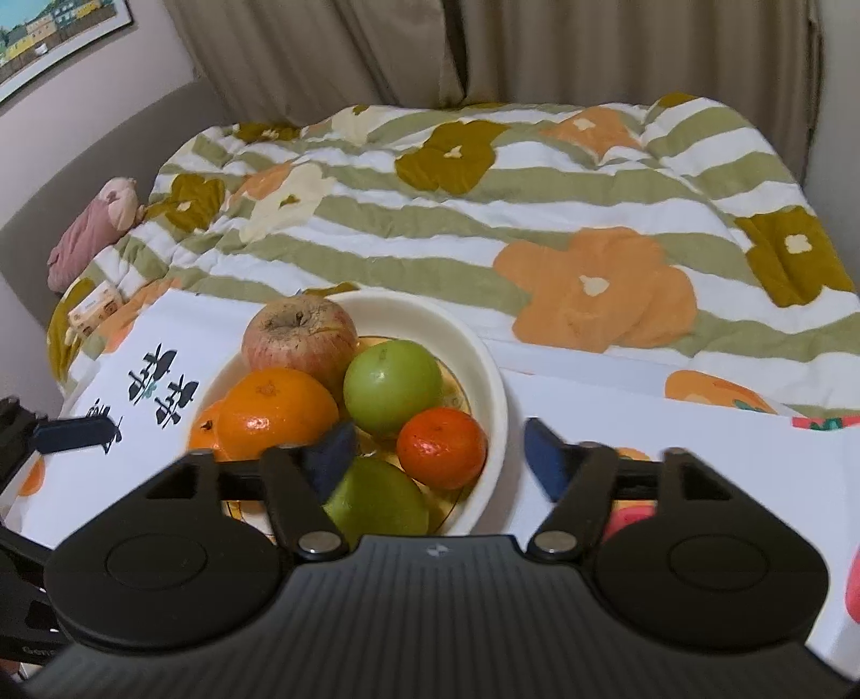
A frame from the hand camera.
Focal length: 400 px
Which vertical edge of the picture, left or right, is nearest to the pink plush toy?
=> left
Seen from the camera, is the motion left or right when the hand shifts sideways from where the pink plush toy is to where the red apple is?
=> right
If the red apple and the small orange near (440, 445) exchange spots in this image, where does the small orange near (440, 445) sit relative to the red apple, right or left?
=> left
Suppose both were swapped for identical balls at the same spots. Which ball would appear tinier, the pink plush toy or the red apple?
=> the pink plush toy
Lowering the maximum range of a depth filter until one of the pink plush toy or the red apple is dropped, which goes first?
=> the pink plush toy
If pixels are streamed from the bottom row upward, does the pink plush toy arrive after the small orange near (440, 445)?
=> yes
